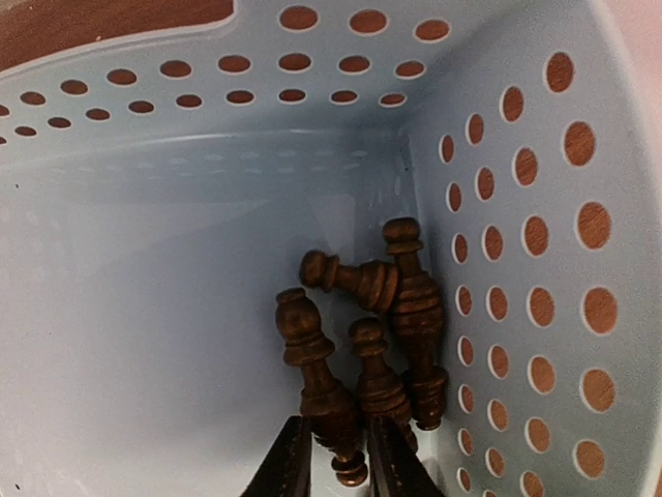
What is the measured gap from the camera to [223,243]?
106 mm

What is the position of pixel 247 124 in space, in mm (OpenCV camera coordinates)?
(-28, -38, 104)

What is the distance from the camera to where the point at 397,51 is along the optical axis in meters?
0.07

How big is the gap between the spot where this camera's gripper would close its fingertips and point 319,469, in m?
0.03

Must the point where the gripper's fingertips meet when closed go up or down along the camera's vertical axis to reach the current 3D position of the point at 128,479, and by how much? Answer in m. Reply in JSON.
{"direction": "down", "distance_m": 0.031}

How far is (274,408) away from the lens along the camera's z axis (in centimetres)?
10.4

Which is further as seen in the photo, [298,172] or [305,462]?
[298,172]

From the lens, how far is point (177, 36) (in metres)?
0.06

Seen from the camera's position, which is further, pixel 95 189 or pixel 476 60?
pixel 95 189

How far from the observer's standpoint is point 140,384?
0.10 m

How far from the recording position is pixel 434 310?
101 mm

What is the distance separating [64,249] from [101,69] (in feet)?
0.22

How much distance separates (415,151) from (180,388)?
11.1 cm

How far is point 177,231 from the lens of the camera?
0.341ft

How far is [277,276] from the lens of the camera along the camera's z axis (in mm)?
108

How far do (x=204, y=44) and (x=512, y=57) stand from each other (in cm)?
6.8

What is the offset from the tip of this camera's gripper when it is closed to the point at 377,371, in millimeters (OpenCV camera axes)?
(10, -18, 6)

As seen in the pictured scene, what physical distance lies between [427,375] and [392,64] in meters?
0.09

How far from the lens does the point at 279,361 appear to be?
10.6 centimetres

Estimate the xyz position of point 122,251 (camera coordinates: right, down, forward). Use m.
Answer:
(-0.070, 0.002, 0.100)

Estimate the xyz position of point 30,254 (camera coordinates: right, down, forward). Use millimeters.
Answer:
(-111, 3, 94)

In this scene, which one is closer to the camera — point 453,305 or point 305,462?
point 305,462

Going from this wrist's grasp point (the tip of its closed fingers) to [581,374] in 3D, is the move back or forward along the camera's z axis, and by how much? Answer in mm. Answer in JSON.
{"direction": "back", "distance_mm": 39}

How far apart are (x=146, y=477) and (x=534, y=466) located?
4.85 inches

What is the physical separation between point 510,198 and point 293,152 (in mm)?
69
